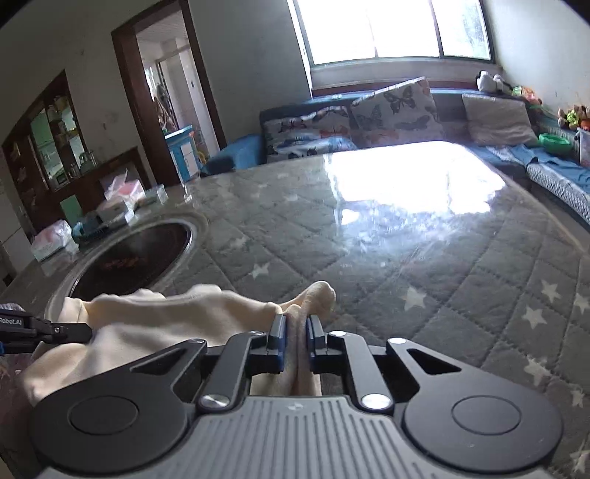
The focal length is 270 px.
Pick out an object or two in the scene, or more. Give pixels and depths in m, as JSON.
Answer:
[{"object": "cream cotton garment", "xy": [177, 317], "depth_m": 0.176}]

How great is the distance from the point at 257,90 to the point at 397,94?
41.18 inches

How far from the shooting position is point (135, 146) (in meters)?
2.20

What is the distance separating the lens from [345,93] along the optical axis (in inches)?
77.08

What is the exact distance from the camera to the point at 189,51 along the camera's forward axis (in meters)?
3.30

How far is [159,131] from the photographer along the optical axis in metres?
2.29

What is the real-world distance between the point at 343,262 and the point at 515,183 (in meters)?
0.31

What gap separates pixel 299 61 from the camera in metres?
1.67

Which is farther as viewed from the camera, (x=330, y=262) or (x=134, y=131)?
(x=134, y=131)

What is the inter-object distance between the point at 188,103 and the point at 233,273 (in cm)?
458.5

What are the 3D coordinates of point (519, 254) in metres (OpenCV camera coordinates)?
(0.208, -0.001, 0.192)

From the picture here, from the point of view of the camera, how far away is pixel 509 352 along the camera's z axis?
0.13 metres

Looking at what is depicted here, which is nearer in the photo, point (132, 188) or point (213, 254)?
point (213, 254)

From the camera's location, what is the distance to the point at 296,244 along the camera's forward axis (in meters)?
0.29

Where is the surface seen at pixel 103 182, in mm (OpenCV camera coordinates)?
(-1884, -717, 2127)

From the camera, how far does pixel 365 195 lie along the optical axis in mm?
351

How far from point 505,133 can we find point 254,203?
1.93 metres

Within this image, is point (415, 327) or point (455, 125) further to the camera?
point (455, 125)
